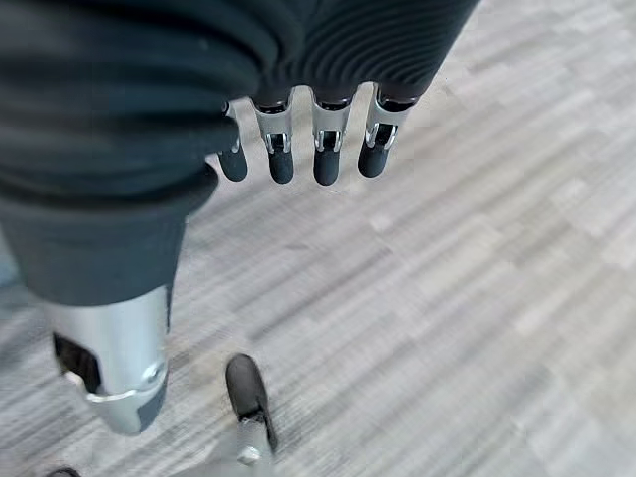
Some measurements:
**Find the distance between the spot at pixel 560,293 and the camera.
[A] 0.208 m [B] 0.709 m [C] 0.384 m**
B

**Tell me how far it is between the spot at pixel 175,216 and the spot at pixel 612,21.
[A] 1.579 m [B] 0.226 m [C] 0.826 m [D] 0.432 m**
A

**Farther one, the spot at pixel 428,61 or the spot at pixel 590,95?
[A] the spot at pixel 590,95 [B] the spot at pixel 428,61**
A

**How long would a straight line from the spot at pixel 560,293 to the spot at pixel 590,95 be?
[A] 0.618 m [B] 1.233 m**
A

